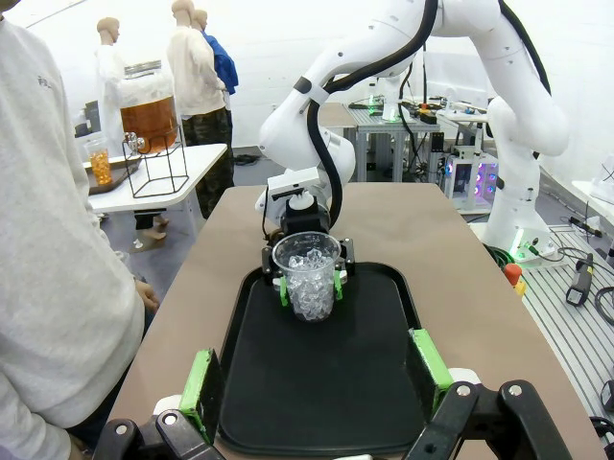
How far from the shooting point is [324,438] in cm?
33.3

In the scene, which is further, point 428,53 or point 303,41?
point 303,41

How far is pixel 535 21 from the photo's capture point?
2585 millimetres

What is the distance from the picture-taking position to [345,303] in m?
0.519

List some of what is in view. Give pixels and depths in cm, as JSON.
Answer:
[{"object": "cup", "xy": [307, 272], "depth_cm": 43.1}, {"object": "jar", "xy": [149, 115], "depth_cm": 77.9}]

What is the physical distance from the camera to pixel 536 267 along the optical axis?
770mm

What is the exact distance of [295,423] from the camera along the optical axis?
0.350 m

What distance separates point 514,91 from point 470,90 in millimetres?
1819

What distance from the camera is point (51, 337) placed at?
0.315 m

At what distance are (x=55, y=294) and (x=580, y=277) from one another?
1.020 metres

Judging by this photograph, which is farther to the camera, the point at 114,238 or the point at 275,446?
the point at 114,238

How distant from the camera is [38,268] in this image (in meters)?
0.302

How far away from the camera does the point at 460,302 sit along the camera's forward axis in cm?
51.6

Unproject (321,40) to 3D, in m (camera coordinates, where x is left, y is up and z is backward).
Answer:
(-0.096, 2.397, -3.526)

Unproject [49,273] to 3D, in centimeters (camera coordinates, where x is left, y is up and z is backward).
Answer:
(30.5, -3.0, -31.8)

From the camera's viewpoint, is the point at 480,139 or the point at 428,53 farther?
the point at 480,139

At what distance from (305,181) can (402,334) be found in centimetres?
25.5

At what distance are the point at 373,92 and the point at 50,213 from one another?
3007 mm
